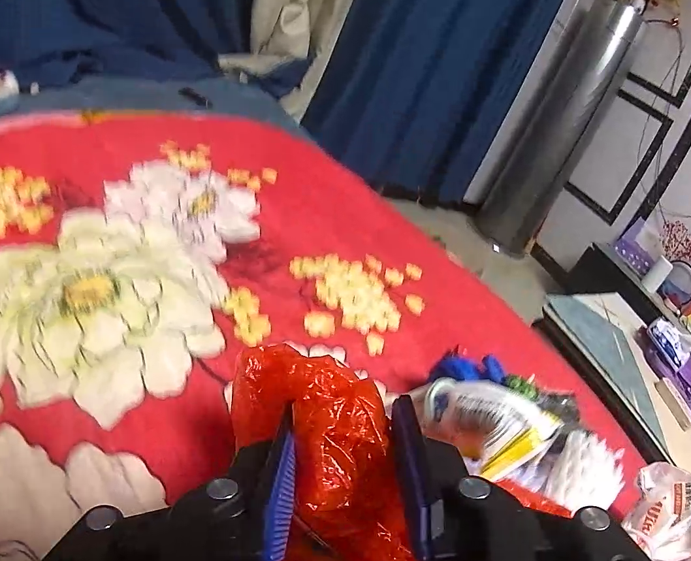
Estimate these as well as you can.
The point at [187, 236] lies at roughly 287 millimetres from the camera.
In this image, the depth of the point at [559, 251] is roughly 2366 millimetres.
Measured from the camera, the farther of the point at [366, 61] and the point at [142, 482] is the point at [366, 61].
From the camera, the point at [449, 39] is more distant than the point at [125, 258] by 1423 millimetres.
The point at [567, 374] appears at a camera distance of 345 millimetres.
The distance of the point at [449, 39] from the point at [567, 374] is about 1843 millimetres.
